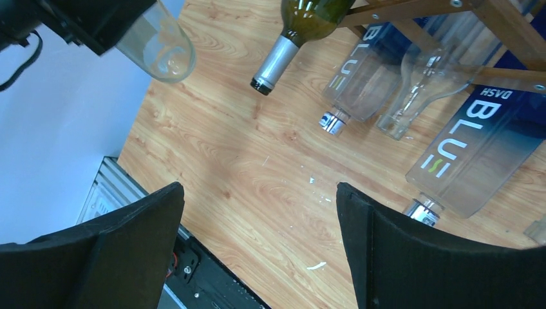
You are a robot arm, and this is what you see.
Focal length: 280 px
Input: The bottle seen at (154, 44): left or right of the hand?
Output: Left
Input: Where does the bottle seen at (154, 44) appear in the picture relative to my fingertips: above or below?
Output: Above
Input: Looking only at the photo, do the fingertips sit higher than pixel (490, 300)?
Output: Yes
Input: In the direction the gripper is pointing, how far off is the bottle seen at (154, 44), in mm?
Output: ~243mm
